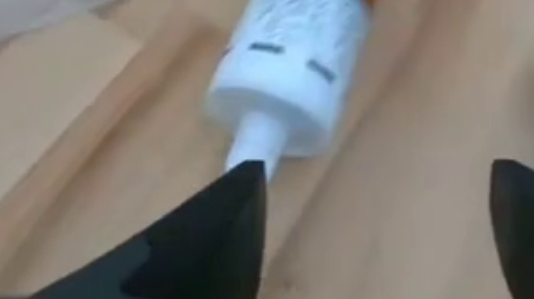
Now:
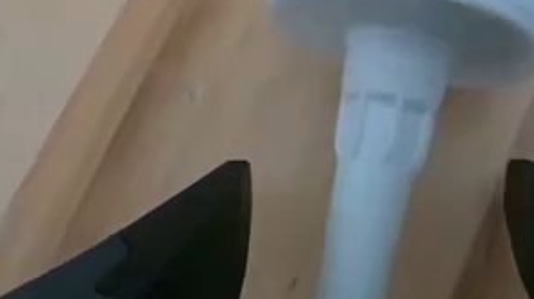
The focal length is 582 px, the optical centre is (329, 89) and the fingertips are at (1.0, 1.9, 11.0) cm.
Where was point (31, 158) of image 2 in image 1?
[35, 157]
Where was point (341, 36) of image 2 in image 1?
[239, 115]
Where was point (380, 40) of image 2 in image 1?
[261, 119]
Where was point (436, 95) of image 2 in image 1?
[278, 154]
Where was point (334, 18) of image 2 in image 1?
[238, 105]
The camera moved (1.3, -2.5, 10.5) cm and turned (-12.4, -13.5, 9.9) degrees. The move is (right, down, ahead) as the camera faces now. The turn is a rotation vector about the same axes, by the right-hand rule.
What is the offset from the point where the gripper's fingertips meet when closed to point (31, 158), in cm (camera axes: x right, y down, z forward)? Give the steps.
Same point in image 1: (35, 157)
Lens distortion: small
Without the rotation = (35, 157) rotated by (12.4, 13.5, -9.9) degrees = (197, 64)
Disparity in x = 197 − 31 = 166 px
Pixels from centre = 197 − 329 = -132 px
Depth = (focal length × move right − pixels from centre × move ahead) ÷ disparity = (582 × 1.3 − (-132) × 10.5) ÷ 166 = (756.6 − (-1386)) ÷ 166 = 2142.6 ÷ 166 = 12.9 cm
Right of the camera = (x − centre x) × depth ÷ focal length = (31 − 329) × 12.9 ÷ 582 = -6.6 cm
Down from the camera = (y − centre y) × depth ÷ focal length = (158 − 89) × 12.9 ÷ 582 = 1.5 cm
Offset = (right, down, depth) − fingertips = (-6.6, 1.5, 12.9) − (1.0, 1.9, 11.0) = (-7.6, -0.4, 1.9) cm
Between the fingers? no
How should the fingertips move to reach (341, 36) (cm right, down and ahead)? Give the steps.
Same point in image 1: (239, 115)
Lens distortion: small
Without the rotation = (239, 115) rotated by (12.4, 13.5, -9.9) degrees = (371, -8)
Disparity in y = -8 − 36 = -44 px
Pixels from centre = -8 − 89 = -97 px
Depth = (focal length × move down − pixels from centre × move ahead) ÷ disparity = (582 × (-2.5) − (-97) × 10.5) ÷ (-44) = (-1455 − (-1018.5)) ÷ (-44) = -436.5 ÷ (-44) = 9.9 cm
Right of the camera = (x − centre x) × depth ÷ focal length = (341 − 329) × 9.9 ÷ 582 = 0.2 cm
Down from the camera = (y − centre y) × depth ÷ focal length = (36 − 89) × 9.9 ÷ 582 = -0.9 cm
Offset = (right, down, depth) − fingertips = (0.2, -0.9, 9.9) − (1.0, 1.9, 11.0) = (-0.8, -2.8, -1.1) cm
Between the fingers? no
